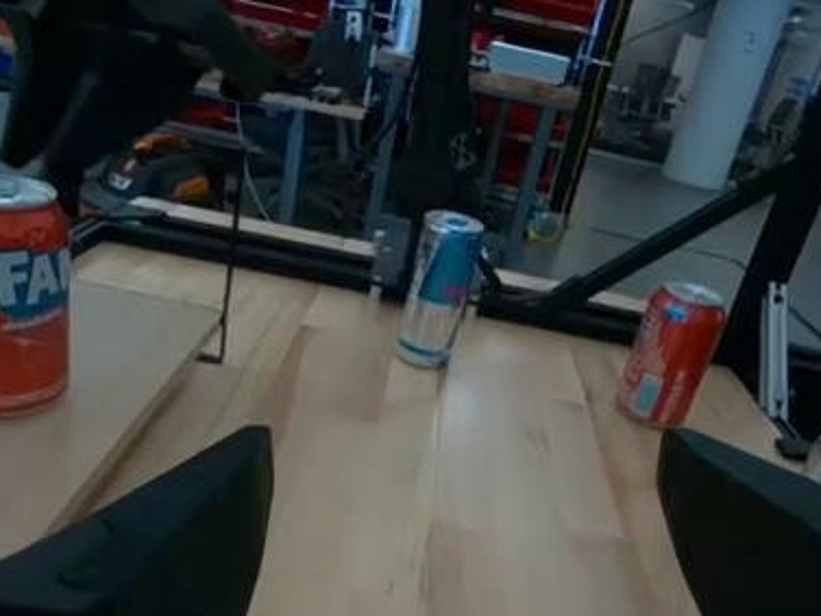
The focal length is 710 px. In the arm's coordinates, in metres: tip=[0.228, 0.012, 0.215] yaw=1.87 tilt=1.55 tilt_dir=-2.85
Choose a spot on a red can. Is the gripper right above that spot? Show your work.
Red can: pixel (1, 225)
Going straight down, the gripper lands: below the picture
Offset right in the picture: about -0.209 m
Offset up in the picture: about 0.246 m
Picture right, in the arm's axes = (cos(yaw), sin(yaw)) = (cos(1.87), sin(1.87)) = (-0.295, 0.956)
Picture up, in the arm's axes = (-sin(yaw), cos(yaw)) = (-0.956, -0.295)
Move = offset right * picture right + offset up * picture up = -0.209 * (-0.295, 0.956) + 0.246 * (-0.956, -0.295) = (-0.174, -0.272) m
Target = tip + move = (0.228, 0.012) + (-0.174, -0.272) = (0.054, -0.260) m
Length of the move = sqrt((-0.174)^2 + (-0.272)^2) = 0.323 m
Lined up (within 0.02 m)? 0.323 >= 0.02, so no
